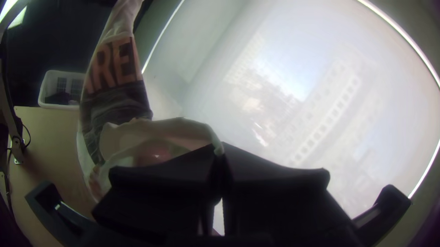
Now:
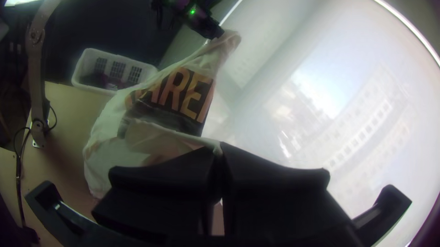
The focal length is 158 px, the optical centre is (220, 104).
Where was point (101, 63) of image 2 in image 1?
[62, 83]
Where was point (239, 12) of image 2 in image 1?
[180, 12]
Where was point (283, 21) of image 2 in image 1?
[218, 13]
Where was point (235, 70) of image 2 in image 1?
[179, 67]
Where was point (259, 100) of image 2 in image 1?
[203, 90]
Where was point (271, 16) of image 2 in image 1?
[208, 10]
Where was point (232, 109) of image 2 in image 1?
[181, 104]
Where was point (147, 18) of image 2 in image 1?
[99, 32]
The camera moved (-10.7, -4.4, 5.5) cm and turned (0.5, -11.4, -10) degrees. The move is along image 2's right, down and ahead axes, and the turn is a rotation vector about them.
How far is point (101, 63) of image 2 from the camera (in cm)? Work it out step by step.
Same point in image 1: (62, 83)
Lens distortion: too large to triangulate
Depth ≈ 79.2 cm
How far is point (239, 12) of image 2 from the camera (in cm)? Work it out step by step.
Same point in image 1: (180, 12)
Lens distortion: too large to triangulate
Depth ≈ 96.0 cm
